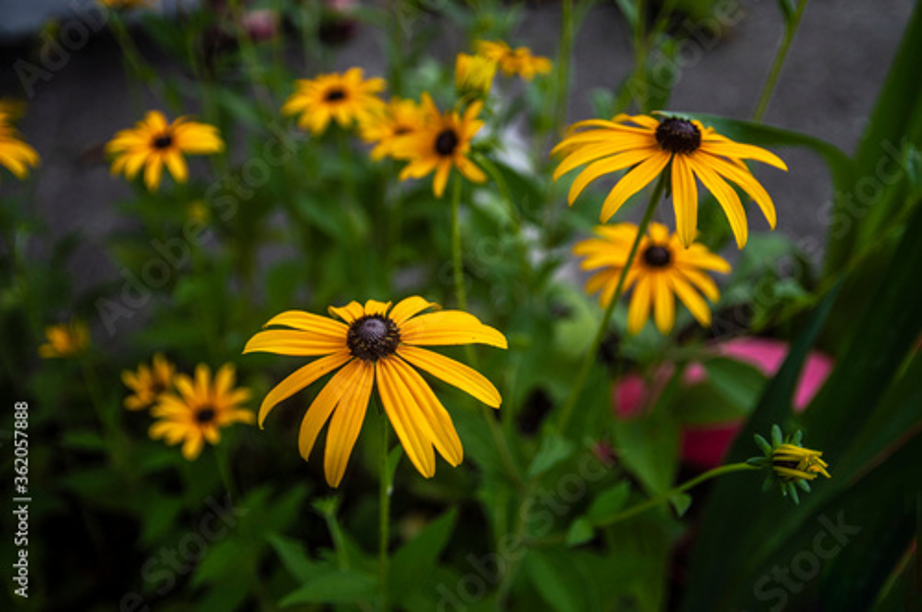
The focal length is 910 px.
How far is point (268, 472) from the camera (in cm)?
57.2
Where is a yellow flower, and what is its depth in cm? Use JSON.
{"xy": [382, 365], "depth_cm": 27.0}
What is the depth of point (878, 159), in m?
0.518
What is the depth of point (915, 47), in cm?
48.6
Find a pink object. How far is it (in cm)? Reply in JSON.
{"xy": [696, 373], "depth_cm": 57.2}
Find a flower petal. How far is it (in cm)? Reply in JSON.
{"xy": [347, 423], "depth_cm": 25.8}
